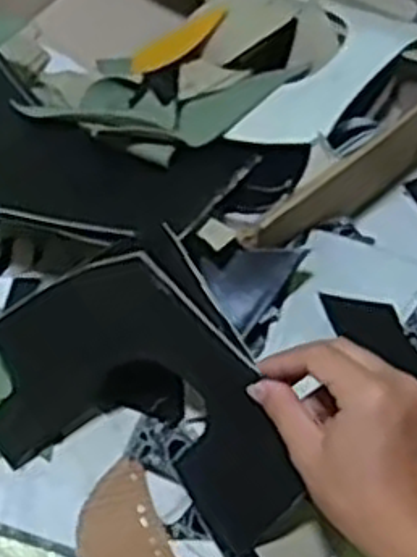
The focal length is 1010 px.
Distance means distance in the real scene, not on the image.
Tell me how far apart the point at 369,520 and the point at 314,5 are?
15.29 inches

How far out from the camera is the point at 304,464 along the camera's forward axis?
0.498 metres

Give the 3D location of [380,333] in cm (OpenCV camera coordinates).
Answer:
(11.5, 3.7, 68.4)

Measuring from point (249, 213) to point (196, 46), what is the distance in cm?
16.3

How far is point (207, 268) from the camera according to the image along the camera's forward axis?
0.633 meters

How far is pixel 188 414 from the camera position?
620 millimetres

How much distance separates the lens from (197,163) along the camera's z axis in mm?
664

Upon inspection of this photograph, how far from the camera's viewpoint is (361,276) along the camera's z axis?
2.321 feet

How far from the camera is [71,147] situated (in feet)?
2.114

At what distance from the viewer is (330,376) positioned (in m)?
0.490

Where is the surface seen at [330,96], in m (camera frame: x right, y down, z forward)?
(0.080, -0.119, 0.682)

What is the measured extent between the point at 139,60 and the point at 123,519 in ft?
1.181

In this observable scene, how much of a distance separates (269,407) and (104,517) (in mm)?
140

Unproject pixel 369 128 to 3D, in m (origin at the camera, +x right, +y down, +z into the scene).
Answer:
(0.108, -0.101, 0.698)

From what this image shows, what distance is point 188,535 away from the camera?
0.614 meters

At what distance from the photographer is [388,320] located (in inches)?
27.11
